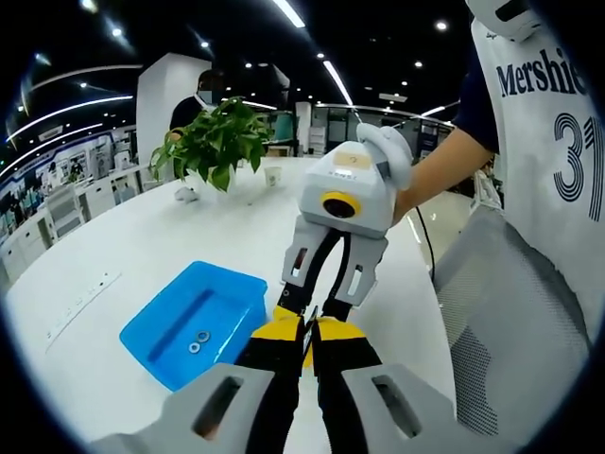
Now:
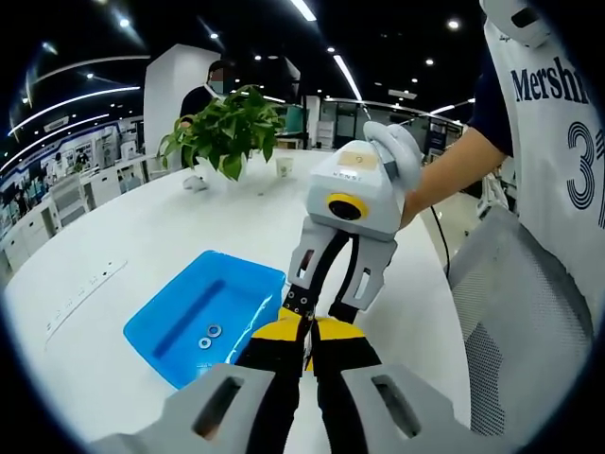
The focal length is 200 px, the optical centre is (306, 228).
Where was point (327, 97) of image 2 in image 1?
[318, 103]
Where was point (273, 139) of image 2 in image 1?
[261, 149]
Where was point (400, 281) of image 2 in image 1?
[383, 286]
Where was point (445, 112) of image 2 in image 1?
[436, 113]
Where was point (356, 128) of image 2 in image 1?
[348, 132]
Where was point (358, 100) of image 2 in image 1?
[349, 105]
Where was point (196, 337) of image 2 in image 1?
[186, 342]
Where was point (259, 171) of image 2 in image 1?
[248, 181]
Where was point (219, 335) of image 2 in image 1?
[208, 340]
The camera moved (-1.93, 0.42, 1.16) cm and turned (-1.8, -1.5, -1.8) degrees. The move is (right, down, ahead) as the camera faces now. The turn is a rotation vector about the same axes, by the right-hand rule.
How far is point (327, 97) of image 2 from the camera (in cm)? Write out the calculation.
In image 1: (318, 103)
Lens distortion: too large to triangulate
Depth ≈ 511.0 cm
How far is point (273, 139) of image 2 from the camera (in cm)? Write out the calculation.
In image 1: (261, 149)
Lens distortion: too large to triangulate
Depth ≈ 55.4 cm
